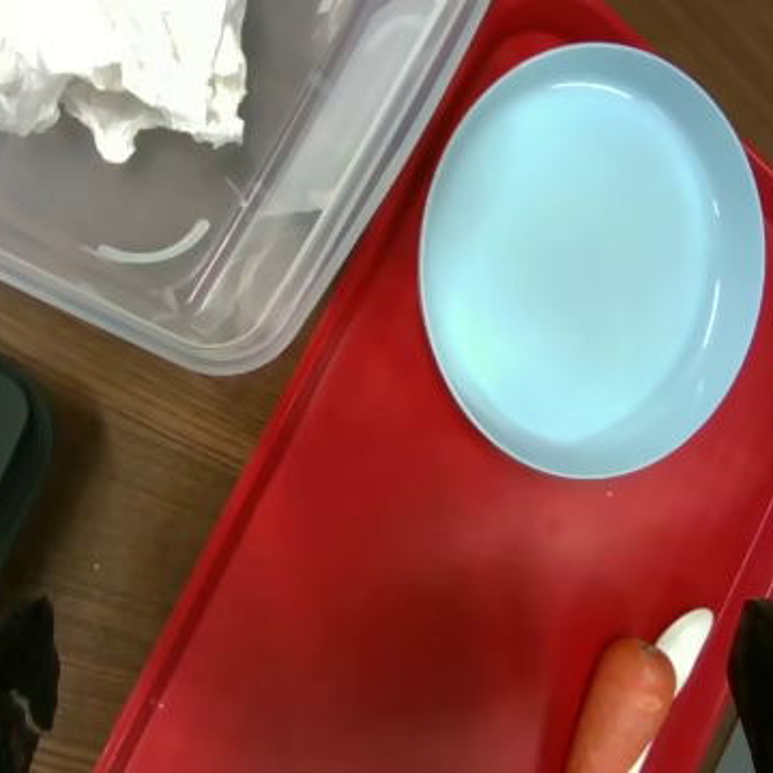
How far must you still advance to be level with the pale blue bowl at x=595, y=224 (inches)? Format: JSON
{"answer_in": 9.7}

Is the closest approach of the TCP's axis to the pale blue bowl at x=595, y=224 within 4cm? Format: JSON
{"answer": false}

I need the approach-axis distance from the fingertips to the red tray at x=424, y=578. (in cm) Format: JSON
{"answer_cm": 16.8}

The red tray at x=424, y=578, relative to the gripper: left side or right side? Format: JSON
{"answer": "right"}

